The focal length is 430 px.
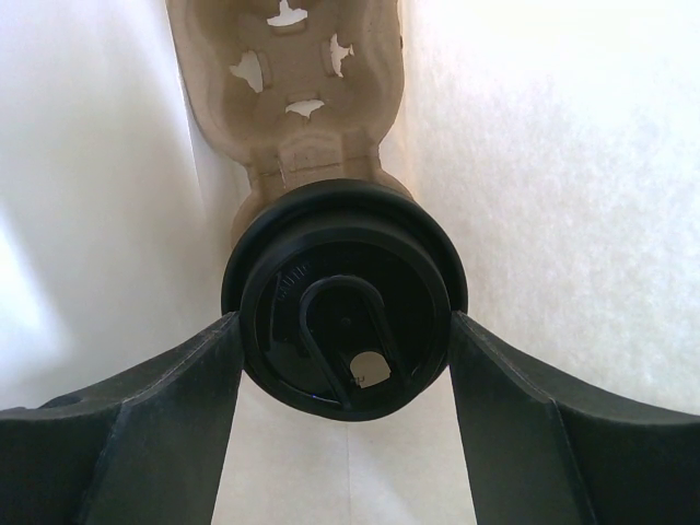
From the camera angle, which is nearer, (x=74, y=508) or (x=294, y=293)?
(x=74, y=508)

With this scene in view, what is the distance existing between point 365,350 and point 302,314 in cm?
2.6

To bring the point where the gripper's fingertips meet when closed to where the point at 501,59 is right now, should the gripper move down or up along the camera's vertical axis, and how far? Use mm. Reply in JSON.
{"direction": "up", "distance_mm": 109}

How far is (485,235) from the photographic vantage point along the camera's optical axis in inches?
8.31

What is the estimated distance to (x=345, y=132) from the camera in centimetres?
18.0

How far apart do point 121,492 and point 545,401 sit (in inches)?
2.84

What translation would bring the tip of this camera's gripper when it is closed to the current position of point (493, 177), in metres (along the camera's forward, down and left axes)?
(0.052, -0.061, -0.069)

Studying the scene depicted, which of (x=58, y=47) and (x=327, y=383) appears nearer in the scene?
(x=327, y=383)

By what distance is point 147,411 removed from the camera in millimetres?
76

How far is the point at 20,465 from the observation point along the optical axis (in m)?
0.051

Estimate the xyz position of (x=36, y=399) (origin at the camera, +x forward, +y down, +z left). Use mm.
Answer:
(214, 67, 158)

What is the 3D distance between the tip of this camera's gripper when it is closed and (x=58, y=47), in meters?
0.188

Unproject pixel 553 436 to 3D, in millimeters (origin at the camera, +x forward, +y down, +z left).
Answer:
(70, 28, -34)

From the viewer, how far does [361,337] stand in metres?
0.144

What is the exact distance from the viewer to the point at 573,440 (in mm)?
64

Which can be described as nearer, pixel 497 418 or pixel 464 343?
pixel 497 418

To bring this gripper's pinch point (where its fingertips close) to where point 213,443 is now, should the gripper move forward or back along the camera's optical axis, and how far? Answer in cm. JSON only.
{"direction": "back", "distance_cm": 3.7}

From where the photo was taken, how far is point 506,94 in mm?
188

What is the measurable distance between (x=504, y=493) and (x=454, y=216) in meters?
0.145

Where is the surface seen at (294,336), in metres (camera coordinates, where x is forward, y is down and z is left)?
(0.143, 0.023, 0.019)

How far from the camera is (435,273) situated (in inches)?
5.34

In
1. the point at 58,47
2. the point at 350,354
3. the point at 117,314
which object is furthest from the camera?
the point at 117,314

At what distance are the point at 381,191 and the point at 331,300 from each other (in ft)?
0.125

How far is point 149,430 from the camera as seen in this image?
77mm

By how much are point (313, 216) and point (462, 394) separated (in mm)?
71

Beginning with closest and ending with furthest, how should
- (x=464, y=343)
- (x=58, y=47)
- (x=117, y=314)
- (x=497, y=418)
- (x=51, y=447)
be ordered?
1. (x=51, y=447)
2. (x=497, y=418)
3. (x=464, y=343)
4. (x=58, y=47)
5. (x=117, y=314)

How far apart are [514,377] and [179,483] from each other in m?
0.074
